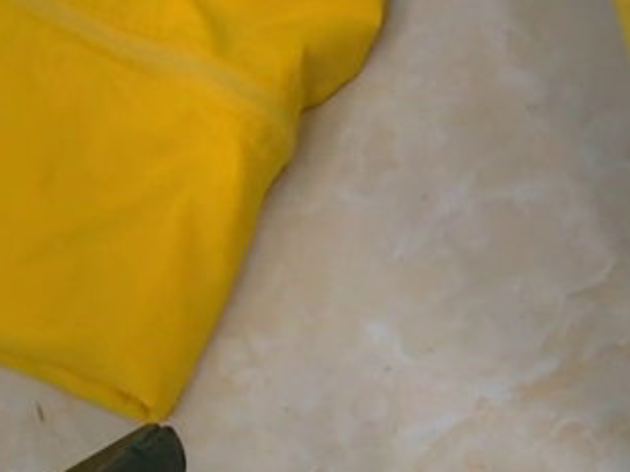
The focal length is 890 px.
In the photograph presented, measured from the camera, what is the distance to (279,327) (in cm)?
38.4

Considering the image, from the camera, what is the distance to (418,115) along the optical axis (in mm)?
412

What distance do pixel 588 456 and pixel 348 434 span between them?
9.6 cm

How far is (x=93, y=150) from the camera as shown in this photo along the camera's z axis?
0.394 metres

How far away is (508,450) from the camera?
330mm

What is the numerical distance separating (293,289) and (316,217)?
0.115 ft

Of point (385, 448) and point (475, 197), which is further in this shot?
point (475, 197)

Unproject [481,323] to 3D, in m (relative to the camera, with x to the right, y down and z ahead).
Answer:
(0.069, 0.036, 0.357)

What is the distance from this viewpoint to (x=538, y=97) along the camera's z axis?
39.7 cm

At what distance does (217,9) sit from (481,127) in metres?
0.126

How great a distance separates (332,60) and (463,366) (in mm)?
153

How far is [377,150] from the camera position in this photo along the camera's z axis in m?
0.410

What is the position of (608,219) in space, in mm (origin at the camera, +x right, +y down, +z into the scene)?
(123, -7, 361)

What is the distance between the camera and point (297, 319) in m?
0.382

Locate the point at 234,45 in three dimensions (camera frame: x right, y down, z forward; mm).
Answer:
(-32, -80, 395)

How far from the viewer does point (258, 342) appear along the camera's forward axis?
1.258 ft

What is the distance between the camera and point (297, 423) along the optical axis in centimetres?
36.1

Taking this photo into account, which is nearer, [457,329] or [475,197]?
[457,329]

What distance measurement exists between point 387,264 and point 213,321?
77 mm

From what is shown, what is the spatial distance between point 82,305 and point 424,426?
14.7cm
